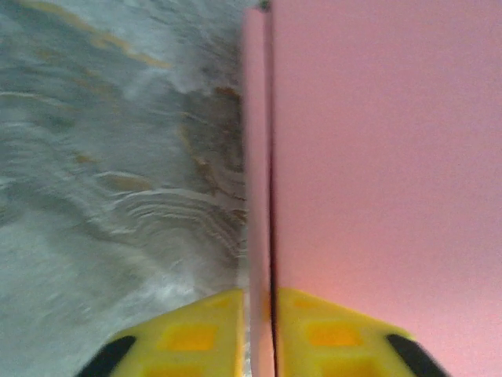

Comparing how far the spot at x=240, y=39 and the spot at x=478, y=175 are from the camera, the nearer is the spot at x=240, y=39.
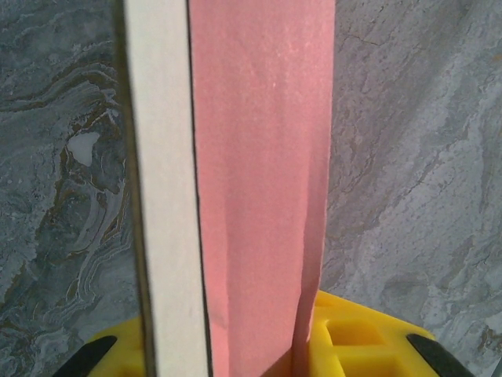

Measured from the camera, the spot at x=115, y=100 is 18 centimetres away.
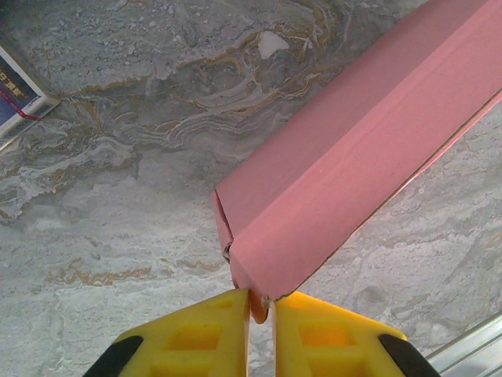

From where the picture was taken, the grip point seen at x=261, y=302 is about 9 centimetres away.
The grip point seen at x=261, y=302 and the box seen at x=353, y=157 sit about 5 centimetres from each other.
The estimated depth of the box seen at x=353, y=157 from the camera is 9 centimetres.
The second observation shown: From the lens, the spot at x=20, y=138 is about 19 centimetres away.
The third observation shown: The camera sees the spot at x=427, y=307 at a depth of 26 centimetres.
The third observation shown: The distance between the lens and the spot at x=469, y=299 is 27 centimetres.
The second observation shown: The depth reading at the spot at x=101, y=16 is 18 centimetres.
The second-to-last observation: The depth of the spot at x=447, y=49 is 17 centimetres.
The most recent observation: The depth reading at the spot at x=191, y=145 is 22 centimetres.
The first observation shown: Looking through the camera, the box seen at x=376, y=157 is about 12 centimetres away.
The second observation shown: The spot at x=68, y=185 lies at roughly 19 centimetres from the camera.
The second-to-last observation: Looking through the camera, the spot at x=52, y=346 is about 21 centimetres away.
